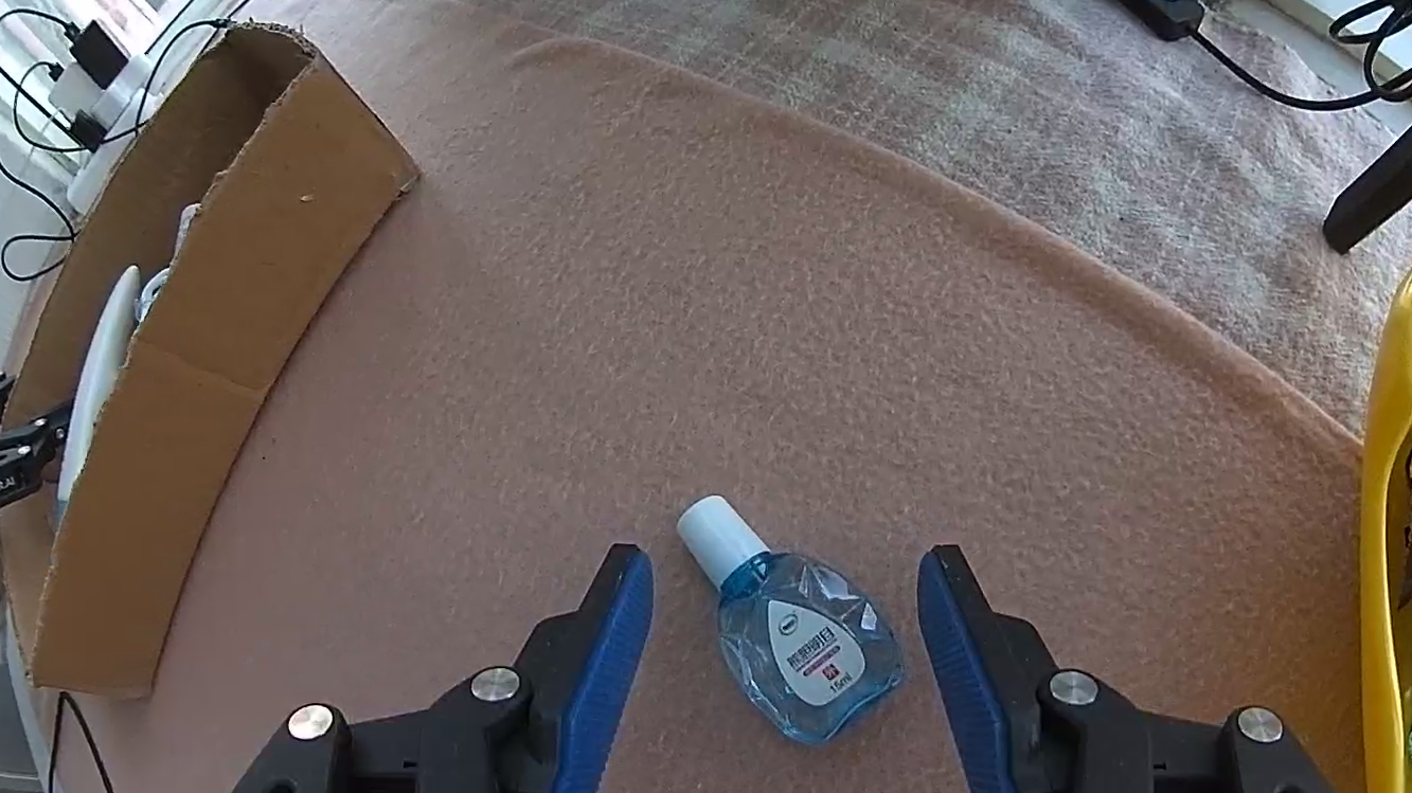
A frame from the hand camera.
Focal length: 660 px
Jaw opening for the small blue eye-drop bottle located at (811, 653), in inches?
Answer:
~1.1 inches.
